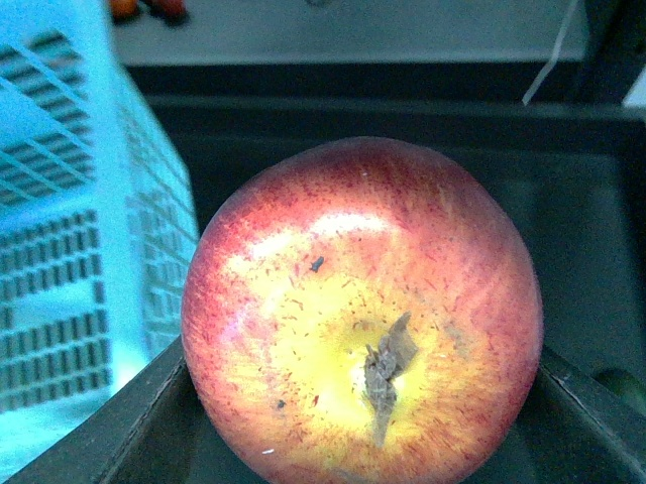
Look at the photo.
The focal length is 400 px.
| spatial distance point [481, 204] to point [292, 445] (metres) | 0.051 |
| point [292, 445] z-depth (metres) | 0.065 |
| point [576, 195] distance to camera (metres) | 0.538 |
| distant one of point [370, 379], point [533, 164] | point [533, 164] |
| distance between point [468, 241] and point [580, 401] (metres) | 0.036 |
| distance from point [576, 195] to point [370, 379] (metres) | 0.589 |
